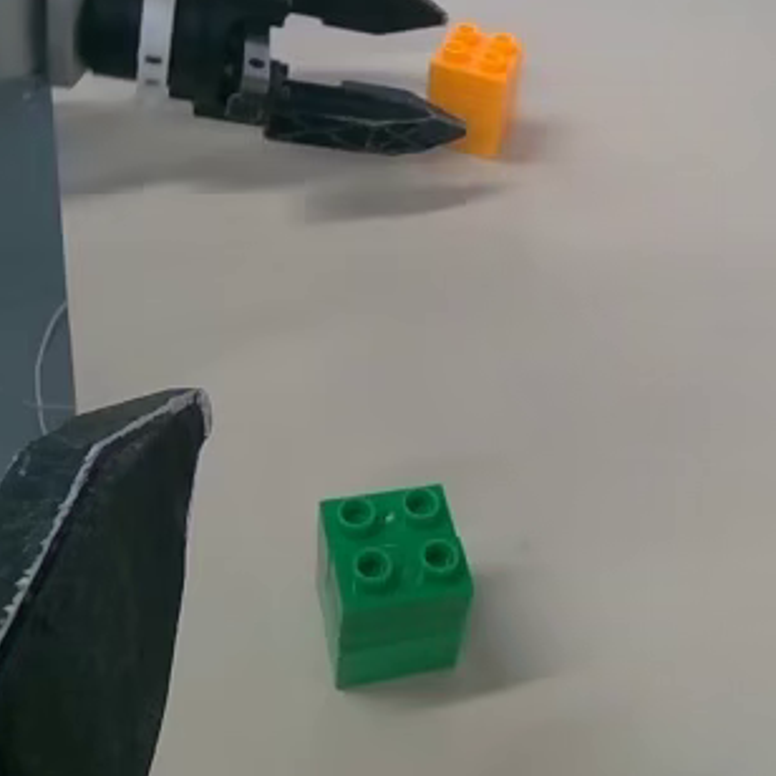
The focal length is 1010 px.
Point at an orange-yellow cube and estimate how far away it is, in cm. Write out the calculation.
Location: (474, 69)
Endpoints: (462, 150), (480, 30)
Apparent span = √((480 − 462)² + (150 − 30)²) = 121 px
Physical span ≈ 4.7 cm
Depth = focal length × physical span / apparent span = 1010 × 4.7 / 121 = 39.2 cm
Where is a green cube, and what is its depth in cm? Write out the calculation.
Location: (396, 573)
Endpoints: (380, 494), (410, 672)
Apparent span = √((410 − 380)² + (672 − 494)²) = 181 px
Physical span ≈ 4.4 cm
Depth = focal length × physical span / apparent span = 1010 × 4.4 / 181 = 24.6 cm
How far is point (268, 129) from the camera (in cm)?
36.4
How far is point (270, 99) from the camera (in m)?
0.352
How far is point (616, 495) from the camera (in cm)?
28.8
